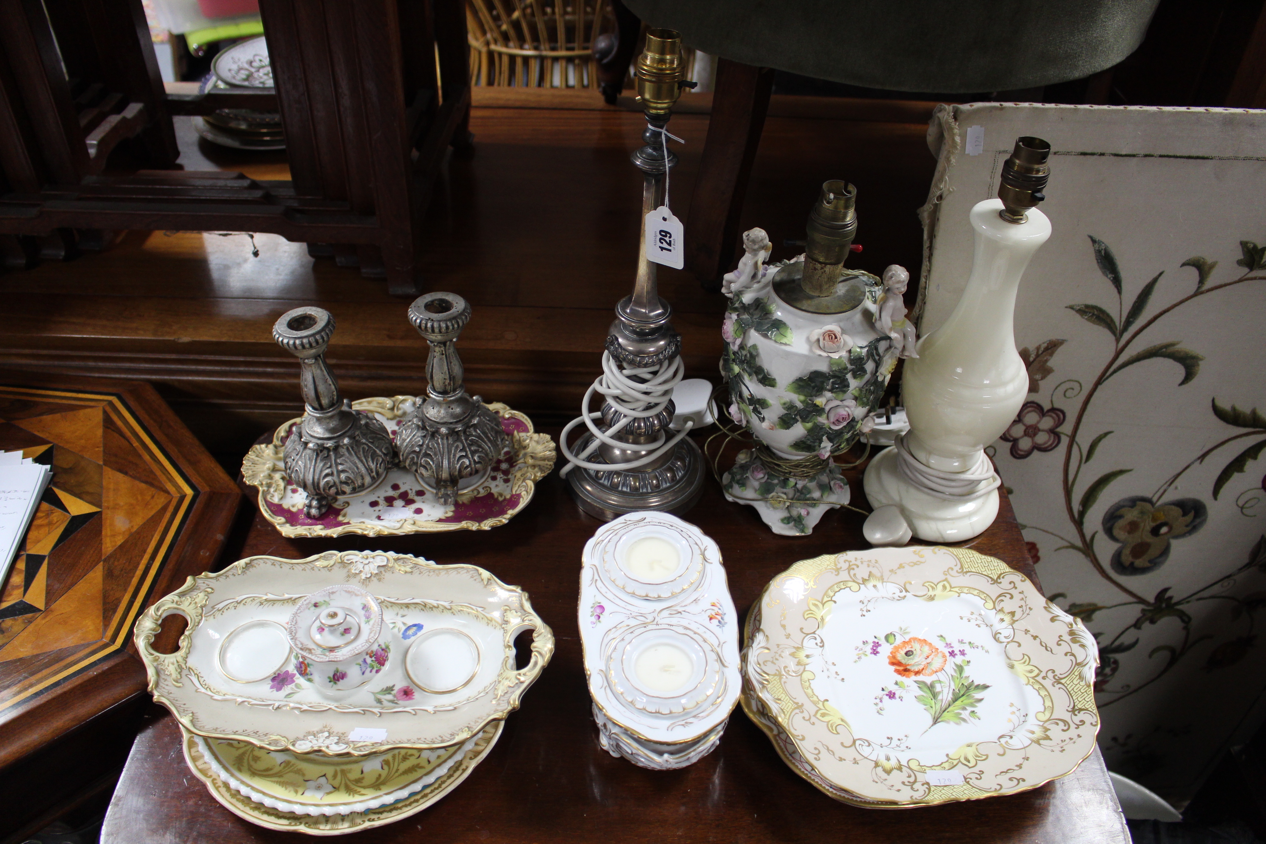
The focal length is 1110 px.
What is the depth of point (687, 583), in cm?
77.9
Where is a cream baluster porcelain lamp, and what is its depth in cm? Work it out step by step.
Pixel: (963, 377)
Edges: (918, 537), (1040, 138)
Size in pixels = √((1040 − 918)² + (537 − 138)²) = 417 px
Physical size ≈ 31.0 cm
Distance = focal length × physical size ÷ size in pixels = 1110 × 31.0 ÷ 417 = 82.5 cm
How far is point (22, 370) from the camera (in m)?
0.976
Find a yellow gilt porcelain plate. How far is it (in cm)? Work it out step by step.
Pixel: (918, 677)
Edges: (743, 652), (1093, 702)
Size in pixels = √((1093 − 743)² + (702 − 652)²) = 354 px
Physical size ≈ 25.0 cm
Distance = focal length × physical size ÷ size in pixels = 1110 × 25.0 ÷ 354 = 78.4 cm
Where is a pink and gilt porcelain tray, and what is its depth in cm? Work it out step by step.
Pixel: (402, 485)
Edges: (260, 498), (548, 472)
Size in pixels = √((548 − 260)² + (498 − 472)²) = 289 px
Physical size ≈ 23.2 cm
Distance = focal length × physical size ÷ size in pixels = 1110 × 23.2 ÷ 289 = 89.1 cm
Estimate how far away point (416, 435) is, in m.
0.859
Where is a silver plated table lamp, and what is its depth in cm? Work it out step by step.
Pixel: (640, 352)
Edges: (628, 511), (662, 29)
Size in pixels = √((662 − 628)² + (511 − 29)²) = 483 px
Physical size ≈ 37.9 cm
Distance = focal length × physical size ÷ size in pixels = 1110 × 37.9 ÷ 483 = 87.1 cm
